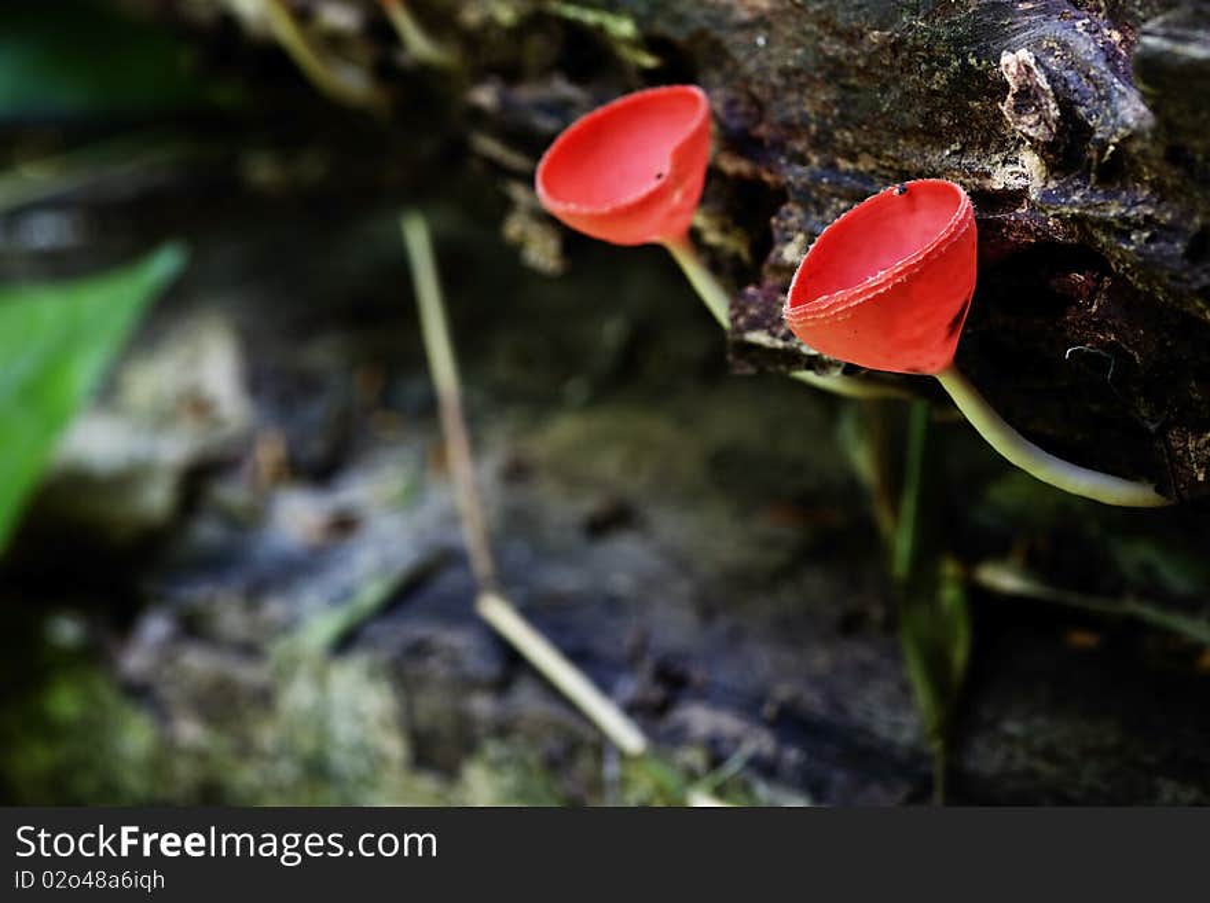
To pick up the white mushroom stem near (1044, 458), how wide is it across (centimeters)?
0.3 centimetres.
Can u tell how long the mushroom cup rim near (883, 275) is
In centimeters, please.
2.3 centimetres.
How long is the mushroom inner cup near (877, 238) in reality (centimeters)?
2.3 centimetres.
